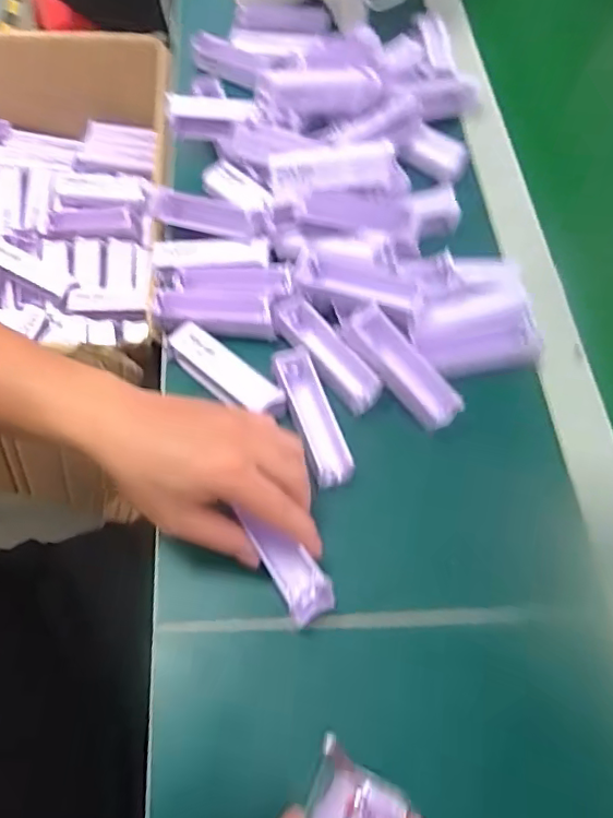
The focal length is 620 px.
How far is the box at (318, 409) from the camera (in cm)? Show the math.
Edges: (286, 348), (341, 485)
Physical size ≈ 10.9 cm
Size in pixels = √((341 − 286)² + (485 − 348)²) = 148 px
Depth = focal length × physical size / size in pixels = 620 × 10.9 / 148 = 45.7 cm
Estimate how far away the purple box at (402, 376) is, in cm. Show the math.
Edges: (351, 313), (452, 423)
Physical size ≈ 11.1 cm
Size in pixels = √((452 − 351)² + (423 − 313)²) = 149 px
Depth = focal length × physical size / size in pixels = 620 × 11.1 / 149 = 46.2 cm
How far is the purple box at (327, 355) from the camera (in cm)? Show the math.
Edges: (277, 300), (374, 405)
Physical size ≈ 11.1 cm
Size in pixels = √((374 − 277)² + (405 − 300)²) = 143 px
Depth = focal length × physical size / size in pixels = 620 × 11.1 / 143 = 48.1 cm
